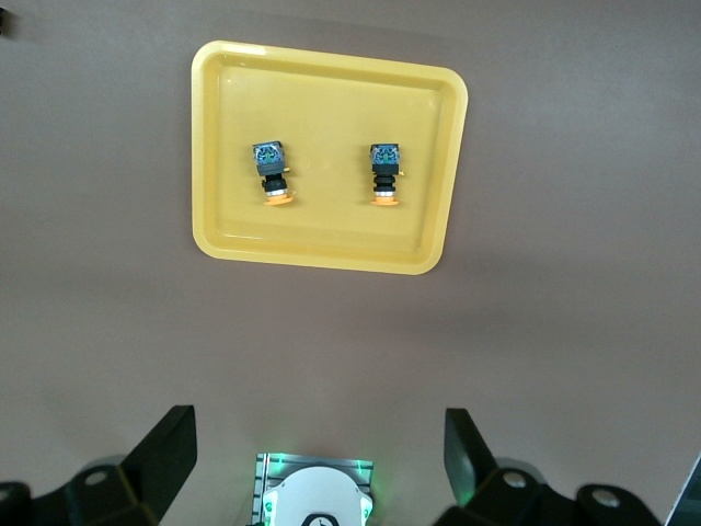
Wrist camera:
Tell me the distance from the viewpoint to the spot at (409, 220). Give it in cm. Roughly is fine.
Depth: 59 centimetres.
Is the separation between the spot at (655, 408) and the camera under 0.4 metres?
no
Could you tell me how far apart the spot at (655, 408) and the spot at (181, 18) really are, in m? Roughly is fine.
Best guess: 0.92 metres.
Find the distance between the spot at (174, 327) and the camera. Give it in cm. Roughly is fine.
Looks like 62 centimetres.
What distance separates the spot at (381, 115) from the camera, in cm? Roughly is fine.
Its depth is about 55 centimetres.
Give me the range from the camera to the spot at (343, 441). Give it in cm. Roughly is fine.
That's 70 centimetres.
